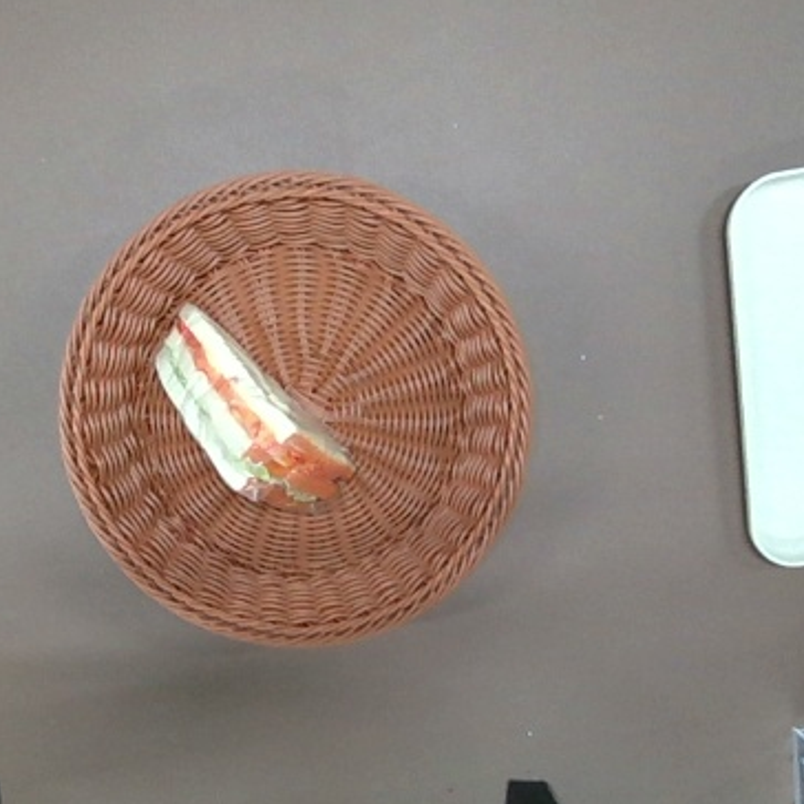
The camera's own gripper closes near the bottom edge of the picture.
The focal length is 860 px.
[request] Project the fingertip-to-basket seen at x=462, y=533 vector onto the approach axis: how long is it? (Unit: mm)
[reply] About 395 millimetres.
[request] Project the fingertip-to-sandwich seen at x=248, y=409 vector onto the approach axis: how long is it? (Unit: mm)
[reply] About 328 millimetres.
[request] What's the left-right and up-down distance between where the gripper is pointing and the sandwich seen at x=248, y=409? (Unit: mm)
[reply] Left 28 millimetres, then up 60 millimetres.
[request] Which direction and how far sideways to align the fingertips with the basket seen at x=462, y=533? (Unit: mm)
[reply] Right 104 millimetres.
